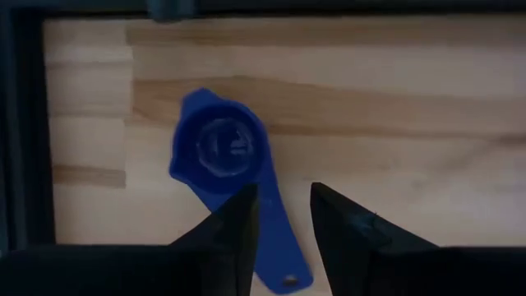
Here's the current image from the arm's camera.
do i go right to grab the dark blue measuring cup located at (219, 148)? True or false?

False.

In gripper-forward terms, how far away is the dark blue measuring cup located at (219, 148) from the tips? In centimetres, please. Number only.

5.4

